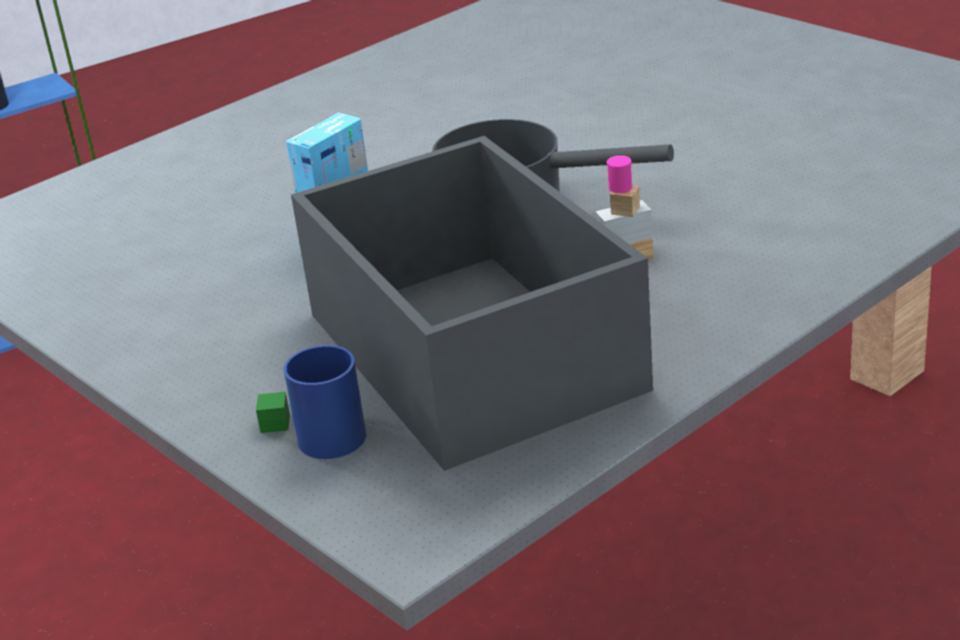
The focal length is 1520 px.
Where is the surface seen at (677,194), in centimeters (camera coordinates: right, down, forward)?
(27.0, -17.2, 208.5)

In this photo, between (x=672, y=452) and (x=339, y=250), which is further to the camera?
(x=672, y=452)

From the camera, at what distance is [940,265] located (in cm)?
363.8

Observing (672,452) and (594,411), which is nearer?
(594,411)

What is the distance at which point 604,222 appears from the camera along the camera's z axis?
1900 millimetres

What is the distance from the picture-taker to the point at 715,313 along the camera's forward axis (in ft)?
5.965

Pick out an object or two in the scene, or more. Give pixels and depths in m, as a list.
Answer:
- mug [327, 403]: 1.605 m
- cylinder [619, 174]: 1.879 m

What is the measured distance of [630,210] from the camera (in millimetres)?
1896

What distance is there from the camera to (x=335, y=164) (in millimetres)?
1948

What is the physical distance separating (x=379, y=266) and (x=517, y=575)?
110.4 cm

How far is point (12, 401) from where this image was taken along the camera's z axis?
351.3 centimetres

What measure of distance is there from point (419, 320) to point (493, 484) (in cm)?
18.9

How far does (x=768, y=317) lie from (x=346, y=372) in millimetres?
523

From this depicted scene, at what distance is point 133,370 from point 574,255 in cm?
54.9

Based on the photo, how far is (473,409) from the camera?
1.587 metres

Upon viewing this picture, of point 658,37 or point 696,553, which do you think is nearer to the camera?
point 658,37

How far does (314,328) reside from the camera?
187.5 cm

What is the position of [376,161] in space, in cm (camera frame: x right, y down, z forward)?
(-15.4, -23.5, 226.3)
